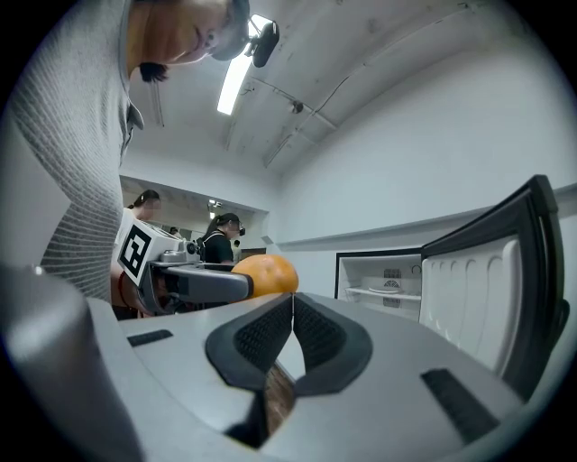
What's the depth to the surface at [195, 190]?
About 208.7 cm.

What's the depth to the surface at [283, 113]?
About 180.0 cm.

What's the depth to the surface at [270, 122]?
About 198.4 cm.

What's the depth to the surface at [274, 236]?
About 277.9 cm.

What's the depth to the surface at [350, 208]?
About 136.4 cm.

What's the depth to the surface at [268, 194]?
About 288.3 cm.

